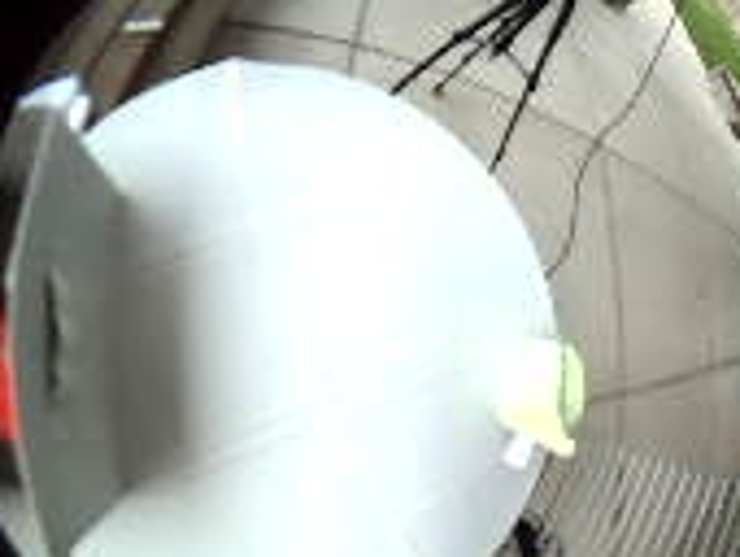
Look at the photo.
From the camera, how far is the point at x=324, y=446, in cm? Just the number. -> 34.3
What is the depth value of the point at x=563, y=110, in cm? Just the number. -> 179.5
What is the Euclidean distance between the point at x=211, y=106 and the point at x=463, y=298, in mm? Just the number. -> 398
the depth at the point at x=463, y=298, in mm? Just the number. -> 410
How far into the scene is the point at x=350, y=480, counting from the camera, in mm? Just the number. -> 340
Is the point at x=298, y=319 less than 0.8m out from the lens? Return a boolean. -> true
